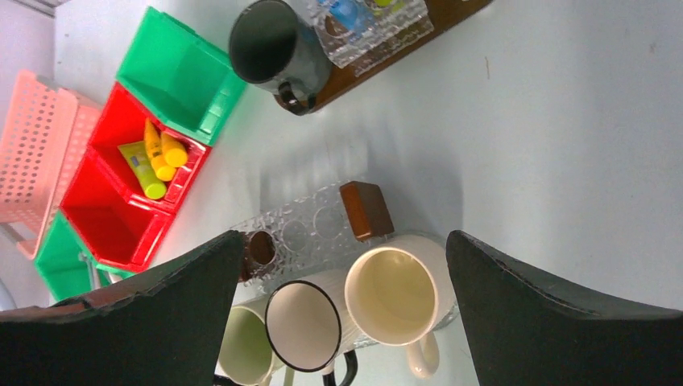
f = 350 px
The cream mug at [399, 293] is on the left or the right of the end effector? Right
Should the TCP slide left or right to align with the dark mug at [290, 60]? Left
How far in front of the end effector tip, along its axis, is the dark mug at [290, 60]? Roughly 9.4 inches
What is the depth gap between the gripper fingertips and the cream mug at [399, 293], along the approach direction only? Roughly 3.2 inches
